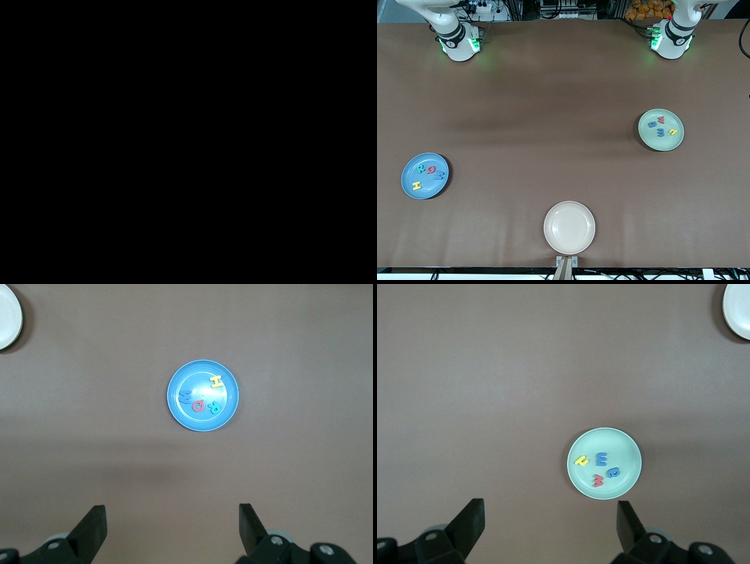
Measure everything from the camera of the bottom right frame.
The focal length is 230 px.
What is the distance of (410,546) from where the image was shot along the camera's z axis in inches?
4.12

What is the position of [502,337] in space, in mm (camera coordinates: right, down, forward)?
(-165, -234, 591)

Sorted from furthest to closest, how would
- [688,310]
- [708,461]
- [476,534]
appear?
[708,461] → [688,310] → [476,534]

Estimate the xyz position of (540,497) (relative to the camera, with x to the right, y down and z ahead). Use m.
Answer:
(-0.069, 0.202, 0.644)

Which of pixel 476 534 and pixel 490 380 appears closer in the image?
pixel 476 534

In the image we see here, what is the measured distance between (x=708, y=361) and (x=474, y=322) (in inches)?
24.74

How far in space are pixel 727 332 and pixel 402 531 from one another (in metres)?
1.065

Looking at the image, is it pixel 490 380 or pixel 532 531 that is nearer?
pixel 490 380

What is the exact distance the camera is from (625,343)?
59.2 cm

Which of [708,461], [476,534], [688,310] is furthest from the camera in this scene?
[708,461]

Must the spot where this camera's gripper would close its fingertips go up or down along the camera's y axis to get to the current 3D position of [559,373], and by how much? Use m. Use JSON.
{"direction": "up", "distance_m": 0.203}

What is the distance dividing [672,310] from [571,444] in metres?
0.441

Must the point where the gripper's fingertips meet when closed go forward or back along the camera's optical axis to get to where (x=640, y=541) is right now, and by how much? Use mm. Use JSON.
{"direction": "back", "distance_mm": 59}

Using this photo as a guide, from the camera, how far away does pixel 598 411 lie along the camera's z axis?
614mm

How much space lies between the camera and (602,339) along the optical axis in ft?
1.939

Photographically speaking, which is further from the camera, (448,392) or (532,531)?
(532,531)

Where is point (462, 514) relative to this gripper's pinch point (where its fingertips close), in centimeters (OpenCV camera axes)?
(-4.7, -1.3, -3.9)

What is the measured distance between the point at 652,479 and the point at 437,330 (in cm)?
71.2

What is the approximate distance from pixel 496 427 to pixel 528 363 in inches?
7.60

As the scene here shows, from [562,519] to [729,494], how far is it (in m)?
0.484

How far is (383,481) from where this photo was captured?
2.100 ft

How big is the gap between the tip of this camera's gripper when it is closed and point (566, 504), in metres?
0.509

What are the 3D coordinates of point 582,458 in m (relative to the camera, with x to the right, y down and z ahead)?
(0.047, 0.088, 0.621)

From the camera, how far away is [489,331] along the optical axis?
23.20 inches

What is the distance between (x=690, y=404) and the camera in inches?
24.03

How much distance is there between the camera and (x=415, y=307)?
0.583 metres

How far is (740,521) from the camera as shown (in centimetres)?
65.0
